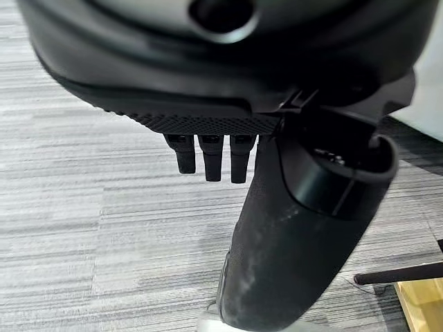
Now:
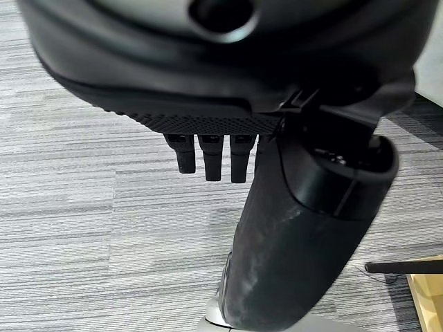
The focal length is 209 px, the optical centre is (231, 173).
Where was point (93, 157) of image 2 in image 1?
[81, 174]
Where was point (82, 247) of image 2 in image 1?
[65, 266]
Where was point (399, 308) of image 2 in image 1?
[390, 319]
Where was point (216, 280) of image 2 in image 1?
[206, 298]
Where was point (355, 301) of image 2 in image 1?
[346, 315]
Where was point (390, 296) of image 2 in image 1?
[380, 308]
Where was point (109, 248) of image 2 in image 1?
[94, 267]
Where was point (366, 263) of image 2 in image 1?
[355, 275]
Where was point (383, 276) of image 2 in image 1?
[372, 287]
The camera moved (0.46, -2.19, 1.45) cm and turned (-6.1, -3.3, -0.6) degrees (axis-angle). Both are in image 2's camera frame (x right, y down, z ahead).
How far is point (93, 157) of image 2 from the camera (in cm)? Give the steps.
Same point in image 1: (81, 174)
Lens distortion: small
Without the rotation = (81, 174) rotated by (6.1, 3.3, 0.6) degrees = (98, 151)
Shift in y = 151 - 157 = -6 px, too small to triangulate
Estimated depth ≈ 62.3 cm
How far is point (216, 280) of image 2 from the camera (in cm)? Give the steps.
Same point in image 1: (206, 298)
Lens distortion: small
Without the rotation = (206, 298) rotated by (6.1, 3.3, 0.6) degrees = (218, 269)
Shift in y = 269 - 280 = -11 px
Pixels from centre = 269 - 173 = 96 px
Depth = (focal length × move down - pixels from centre × move ahead) / shift = (209 × (-2.19) - 96 × 1.45) / (-11) = (-457.71 - 139.2) / (-11) = -596.91 / (-11) = 54.3 cm
